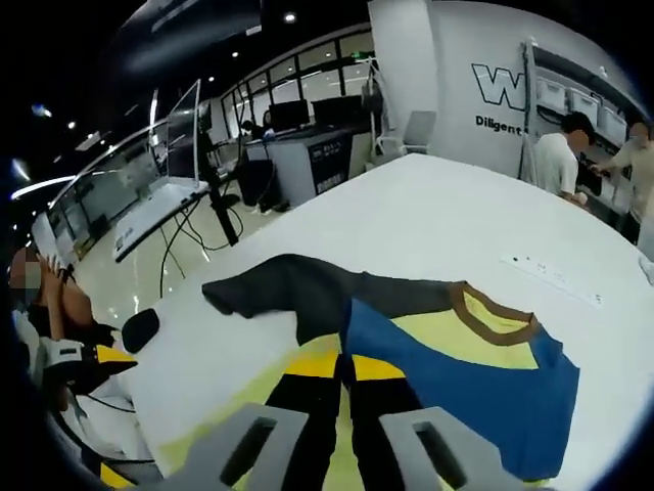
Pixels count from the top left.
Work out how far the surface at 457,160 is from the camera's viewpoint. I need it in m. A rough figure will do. Roughly 2.00 metres from the viewpoint.
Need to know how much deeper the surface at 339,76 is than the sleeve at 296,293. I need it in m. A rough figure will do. Something like 2.30 metres.
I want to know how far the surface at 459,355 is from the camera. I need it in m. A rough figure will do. Roughly 0.19 metres.
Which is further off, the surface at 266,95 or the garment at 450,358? The surface at 266,95.
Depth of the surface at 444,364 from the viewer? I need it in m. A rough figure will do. The camera is 0.18 metres from the surface at 444,364.
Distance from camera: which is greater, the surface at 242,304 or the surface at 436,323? The surface at 242,304, I'd say.
